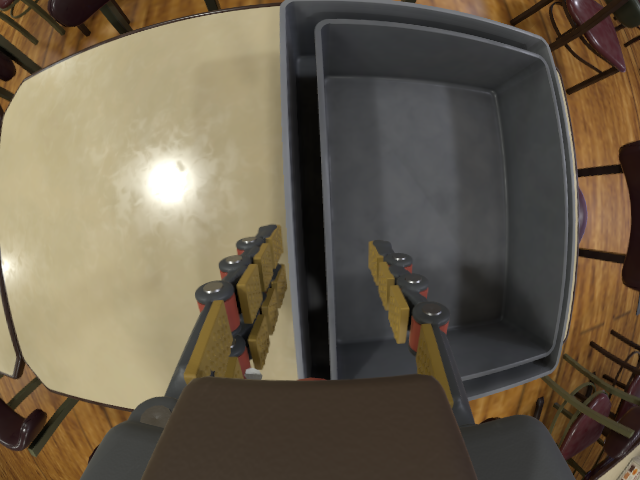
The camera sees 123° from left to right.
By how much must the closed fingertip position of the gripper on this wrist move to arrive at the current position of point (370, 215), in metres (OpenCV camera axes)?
(0.068, -0.051, 0.247)

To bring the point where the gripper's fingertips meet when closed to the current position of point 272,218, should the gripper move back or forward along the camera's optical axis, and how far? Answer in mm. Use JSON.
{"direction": "forward", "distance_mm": 247}

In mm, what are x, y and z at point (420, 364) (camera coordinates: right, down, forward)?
(35, 43, 93)

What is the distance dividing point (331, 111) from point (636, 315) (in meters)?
2.767

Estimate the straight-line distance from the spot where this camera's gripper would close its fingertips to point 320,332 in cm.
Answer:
29.0

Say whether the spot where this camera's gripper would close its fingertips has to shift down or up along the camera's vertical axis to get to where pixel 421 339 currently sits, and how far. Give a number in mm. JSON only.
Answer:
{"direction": "down", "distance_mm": 18}

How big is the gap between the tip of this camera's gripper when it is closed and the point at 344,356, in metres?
0.268

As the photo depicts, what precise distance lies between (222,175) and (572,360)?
2016mm

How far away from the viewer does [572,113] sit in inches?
46.40

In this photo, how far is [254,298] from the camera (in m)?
0.116

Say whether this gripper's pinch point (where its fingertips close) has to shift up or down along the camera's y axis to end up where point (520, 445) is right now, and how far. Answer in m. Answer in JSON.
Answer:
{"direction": "down", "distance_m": 0.018}

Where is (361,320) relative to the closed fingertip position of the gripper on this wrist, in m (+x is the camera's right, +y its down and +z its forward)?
(0.058, 0.103, 0.261)

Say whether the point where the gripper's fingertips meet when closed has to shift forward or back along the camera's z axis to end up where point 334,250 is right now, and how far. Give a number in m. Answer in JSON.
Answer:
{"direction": "forward", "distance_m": 0.249}

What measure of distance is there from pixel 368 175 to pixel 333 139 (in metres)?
0.071

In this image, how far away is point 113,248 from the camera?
1.332 ft

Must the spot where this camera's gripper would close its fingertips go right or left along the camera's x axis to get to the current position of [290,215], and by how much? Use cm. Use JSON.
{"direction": "left", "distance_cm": 3.2}

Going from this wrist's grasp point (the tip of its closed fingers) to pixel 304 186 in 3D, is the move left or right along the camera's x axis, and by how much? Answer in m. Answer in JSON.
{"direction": "left", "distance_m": 0.025}

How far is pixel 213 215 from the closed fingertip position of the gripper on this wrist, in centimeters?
29.4

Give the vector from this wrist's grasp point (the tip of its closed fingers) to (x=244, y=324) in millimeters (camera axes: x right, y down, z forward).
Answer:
(-38, 21, -40)

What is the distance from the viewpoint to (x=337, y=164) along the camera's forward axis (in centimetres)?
40.7
